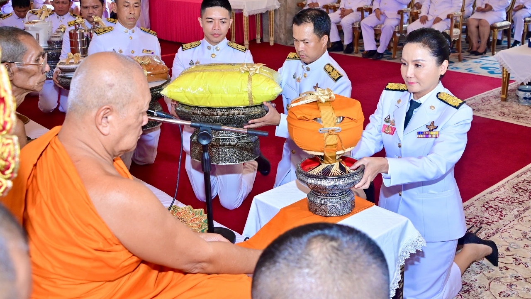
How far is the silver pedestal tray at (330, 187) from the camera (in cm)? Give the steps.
Endpoints: (295, 172), (364, 172)
True size ≈ 28.3 cm
Size in pixels = 364 - 295 = 69 px
Focal length ≈ 490 px
Depth = focal length · true size / size in pixels = 490 · 28.3 / 69 = 201.0 cm
